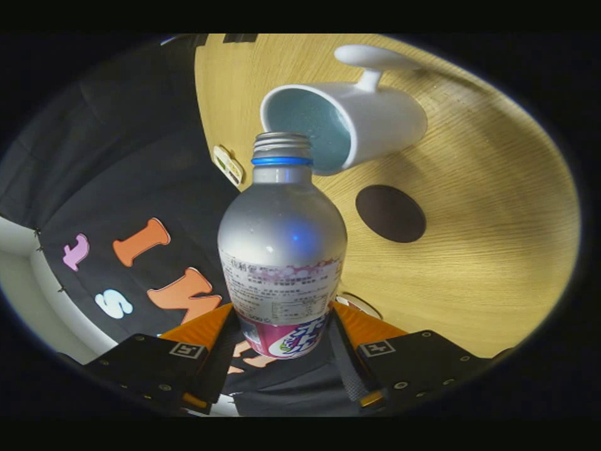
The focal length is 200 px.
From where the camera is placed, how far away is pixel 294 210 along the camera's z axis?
0.278ft

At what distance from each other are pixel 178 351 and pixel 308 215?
0.091m

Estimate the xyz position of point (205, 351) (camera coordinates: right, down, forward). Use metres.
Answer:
(-0.041, 0.065, 0.068)

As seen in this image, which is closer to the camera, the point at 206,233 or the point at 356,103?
the point at 356,103

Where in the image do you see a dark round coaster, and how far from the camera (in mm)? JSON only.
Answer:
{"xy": [390, 213], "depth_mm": 199}

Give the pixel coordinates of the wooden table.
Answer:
(484, 238)

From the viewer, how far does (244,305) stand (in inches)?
3.83

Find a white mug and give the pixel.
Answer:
(371, 122)

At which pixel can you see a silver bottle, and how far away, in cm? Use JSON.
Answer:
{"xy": [282, 244], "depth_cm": 8.0}

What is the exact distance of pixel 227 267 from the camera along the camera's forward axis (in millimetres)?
93

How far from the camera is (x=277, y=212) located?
0.083m

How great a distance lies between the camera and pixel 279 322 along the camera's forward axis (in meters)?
0.097

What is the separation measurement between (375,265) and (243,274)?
10.12 inches

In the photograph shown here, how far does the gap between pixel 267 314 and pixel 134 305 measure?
0.703 m

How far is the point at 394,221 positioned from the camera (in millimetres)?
201

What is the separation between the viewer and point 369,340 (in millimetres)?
83

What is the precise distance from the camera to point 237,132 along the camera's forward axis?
1.073ft

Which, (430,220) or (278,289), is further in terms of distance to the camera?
(430,220)

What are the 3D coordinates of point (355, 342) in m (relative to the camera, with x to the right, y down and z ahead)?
(0.029, 0.065, 0.083)

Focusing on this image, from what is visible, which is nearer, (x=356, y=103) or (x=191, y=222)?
(x=356, y=103)

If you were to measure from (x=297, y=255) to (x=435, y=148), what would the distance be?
13.2 cm
